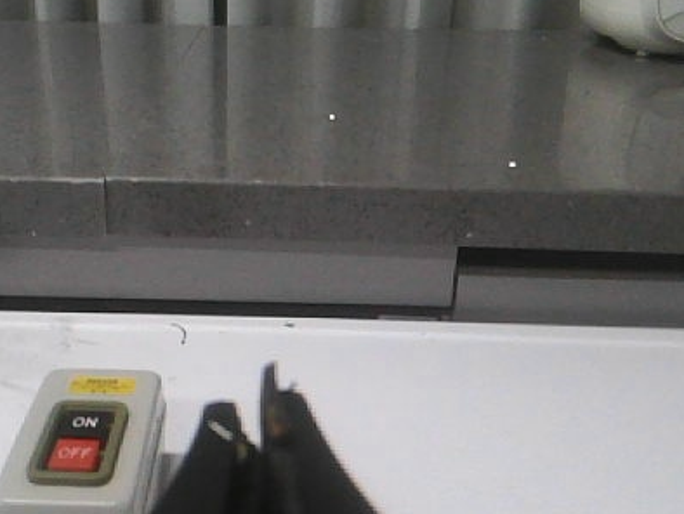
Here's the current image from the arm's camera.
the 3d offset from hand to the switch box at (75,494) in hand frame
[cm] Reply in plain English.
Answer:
Roughly 6.7 cm left, 13.7 cm down and 17.1 cm forward.
